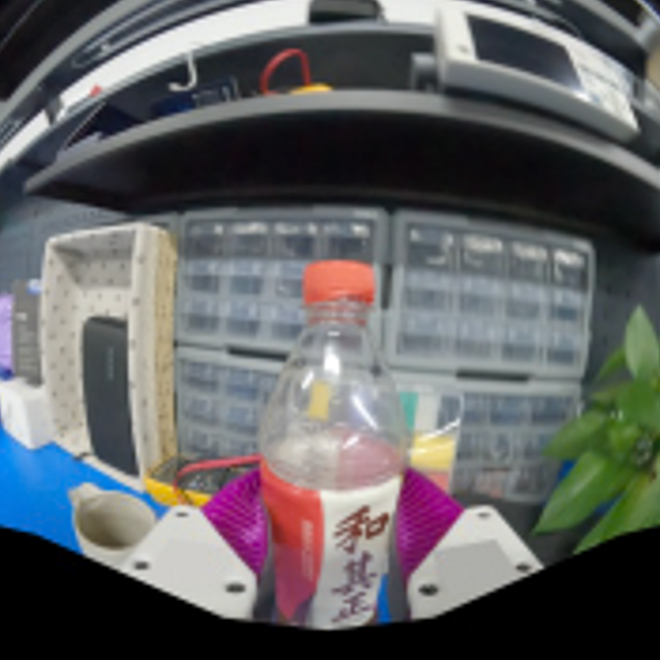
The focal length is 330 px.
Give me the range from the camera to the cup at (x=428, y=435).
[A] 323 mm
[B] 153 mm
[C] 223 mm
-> A
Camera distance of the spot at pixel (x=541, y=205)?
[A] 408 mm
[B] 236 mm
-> A
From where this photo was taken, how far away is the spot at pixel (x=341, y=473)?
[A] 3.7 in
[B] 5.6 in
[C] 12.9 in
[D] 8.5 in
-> A
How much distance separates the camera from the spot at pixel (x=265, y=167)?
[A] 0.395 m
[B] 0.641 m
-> A
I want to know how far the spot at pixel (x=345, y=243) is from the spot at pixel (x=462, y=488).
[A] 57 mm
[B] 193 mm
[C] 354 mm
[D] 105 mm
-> C
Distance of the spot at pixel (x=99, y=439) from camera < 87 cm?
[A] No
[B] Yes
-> B
